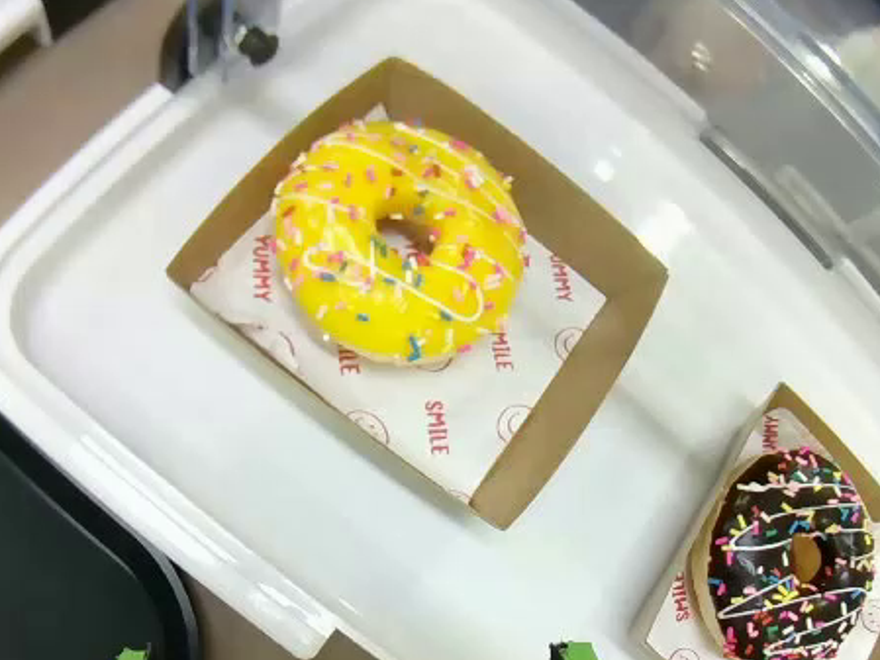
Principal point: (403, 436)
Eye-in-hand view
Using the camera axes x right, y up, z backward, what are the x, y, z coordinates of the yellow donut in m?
(-0.001, 0.041, -0.221)
